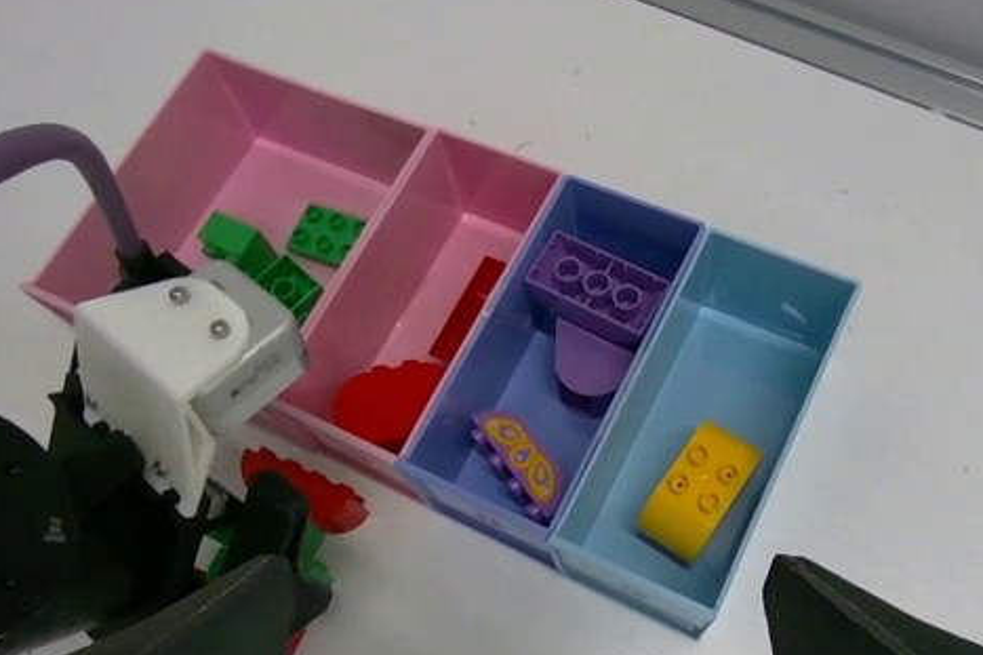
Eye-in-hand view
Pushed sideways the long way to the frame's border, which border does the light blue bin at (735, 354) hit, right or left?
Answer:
Left.
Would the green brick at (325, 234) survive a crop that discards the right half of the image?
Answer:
Yes.
